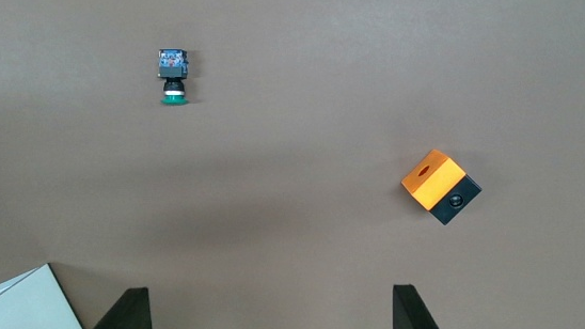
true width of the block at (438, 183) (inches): 3.5
